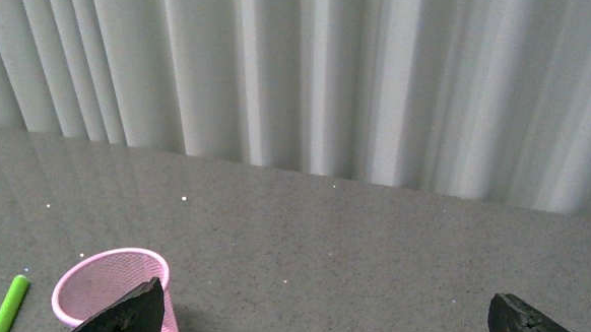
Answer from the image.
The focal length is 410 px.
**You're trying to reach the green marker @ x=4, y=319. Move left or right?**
left

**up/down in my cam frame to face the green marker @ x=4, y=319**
down

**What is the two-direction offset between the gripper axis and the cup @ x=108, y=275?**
left: 17.6cm / down: 16.3cm

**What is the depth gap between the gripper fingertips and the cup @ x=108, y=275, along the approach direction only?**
20.8cm

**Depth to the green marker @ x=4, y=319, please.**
41.3cm

